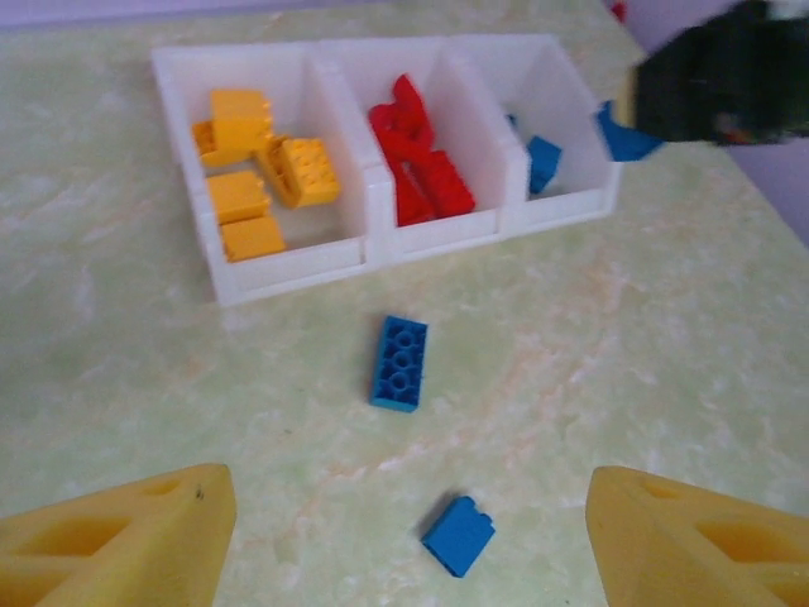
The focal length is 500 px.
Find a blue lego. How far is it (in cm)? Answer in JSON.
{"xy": [459, 536], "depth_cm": 32.1}
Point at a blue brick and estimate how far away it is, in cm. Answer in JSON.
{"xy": [630, 146], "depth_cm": 32.0}
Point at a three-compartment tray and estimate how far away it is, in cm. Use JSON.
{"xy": [475, 79], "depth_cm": 42.2}
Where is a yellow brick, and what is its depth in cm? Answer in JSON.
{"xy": [248, 239], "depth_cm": 34.9}
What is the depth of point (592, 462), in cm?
38.7
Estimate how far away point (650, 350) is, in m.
0.451
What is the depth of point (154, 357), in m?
0.331
